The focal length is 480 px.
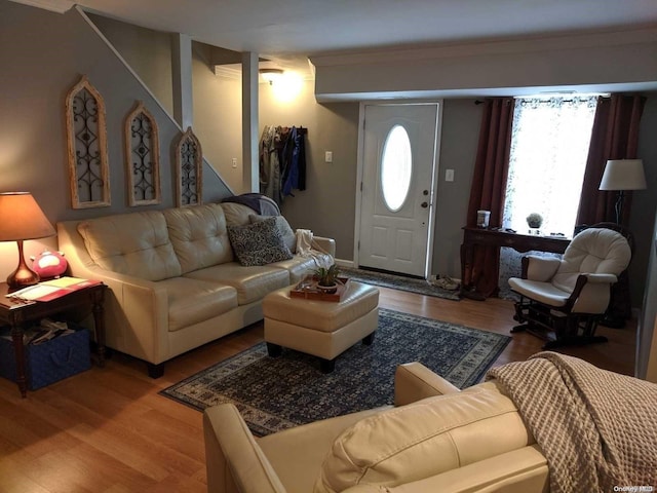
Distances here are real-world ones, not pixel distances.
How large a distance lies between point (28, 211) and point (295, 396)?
6.32ft

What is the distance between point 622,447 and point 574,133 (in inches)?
164

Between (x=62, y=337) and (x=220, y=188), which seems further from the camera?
(x=220, y=188)

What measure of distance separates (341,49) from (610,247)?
9.55 feet

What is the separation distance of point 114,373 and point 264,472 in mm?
2228

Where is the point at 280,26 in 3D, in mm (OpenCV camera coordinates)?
(-366, -1688, 3689)

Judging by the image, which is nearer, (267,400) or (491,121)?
(267,400)

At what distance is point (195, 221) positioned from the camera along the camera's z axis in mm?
4016

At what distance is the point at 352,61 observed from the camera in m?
4.83

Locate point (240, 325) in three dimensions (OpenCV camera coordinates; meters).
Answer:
(-0.66, 0.59, 3.60)

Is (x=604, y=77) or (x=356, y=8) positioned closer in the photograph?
(x=356, y=8)

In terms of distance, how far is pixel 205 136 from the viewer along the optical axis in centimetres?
583

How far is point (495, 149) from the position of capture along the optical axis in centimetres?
480

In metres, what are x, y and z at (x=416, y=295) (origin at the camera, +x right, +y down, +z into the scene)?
(0.90, 0.50, 4.94)

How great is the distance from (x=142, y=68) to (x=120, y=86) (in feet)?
4.69

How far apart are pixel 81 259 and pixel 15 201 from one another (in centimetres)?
56

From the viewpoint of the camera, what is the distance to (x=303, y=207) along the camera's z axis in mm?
6223

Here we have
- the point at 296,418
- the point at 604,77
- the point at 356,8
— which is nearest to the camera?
the point at 296,418

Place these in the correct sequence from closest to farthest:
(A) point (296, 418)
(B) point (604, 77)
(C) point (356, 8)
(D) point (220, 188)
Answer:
1. (A) point (296, 418)
2. (C) point (356, 8)
3. (B) point (604, 77)
4. (D) point (220, 188)

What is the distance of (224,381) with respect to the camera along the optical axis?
2984mm

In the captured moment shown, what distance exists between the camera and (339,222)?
6000mm

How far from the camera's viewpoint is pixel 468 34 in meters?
3.77

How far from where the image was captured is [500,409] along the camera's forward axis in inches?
42.5
